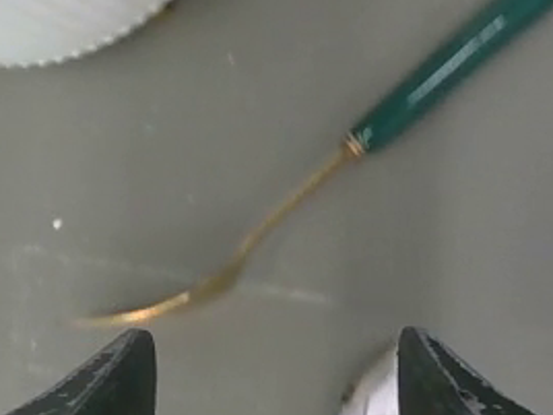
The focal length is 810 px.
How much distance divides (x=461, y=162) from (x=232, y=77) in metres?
0.08

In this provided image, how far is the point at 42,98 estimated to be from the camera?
0.28m

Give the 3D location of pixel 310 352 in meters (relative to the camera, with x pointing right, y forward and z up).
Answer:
(0.011, 0.251, -0.045)

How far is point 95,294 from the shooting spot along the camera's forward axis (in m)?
0.27

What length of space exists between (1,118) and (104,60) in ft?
0.14

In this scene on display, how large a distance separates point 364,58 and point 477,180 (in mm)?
51

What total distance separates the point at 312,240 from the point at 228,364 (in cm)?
4.8

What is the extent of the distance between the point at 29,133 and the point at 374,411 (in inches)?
5.79

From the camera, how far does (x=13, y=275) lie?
27.7 cm

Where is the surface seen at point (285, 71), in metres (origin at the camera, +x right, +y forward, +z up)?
(0.003, 0.256, 0.043)

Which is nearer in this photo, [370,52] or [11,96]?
[370,52]

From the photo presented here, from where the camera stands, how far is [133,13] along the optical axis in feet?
0.76

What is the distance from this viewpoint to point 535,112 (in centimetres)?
23.7

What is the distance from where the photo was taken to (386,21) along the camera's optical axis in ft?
0.81

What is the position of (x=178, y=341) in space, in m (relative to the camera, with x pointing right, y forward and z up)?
(-0.032, 0.262, -0.044)

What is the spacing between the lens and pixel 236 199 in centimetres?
25.9

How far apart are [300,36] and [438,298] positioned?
0.301 ft

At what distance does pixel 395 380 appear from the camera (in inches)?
9.53

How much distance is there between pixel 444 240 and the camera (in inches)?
9.54

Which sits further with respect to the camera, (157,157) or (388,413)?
(157,157)

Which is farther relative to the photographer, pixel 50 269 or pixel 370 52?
pixel 50 269
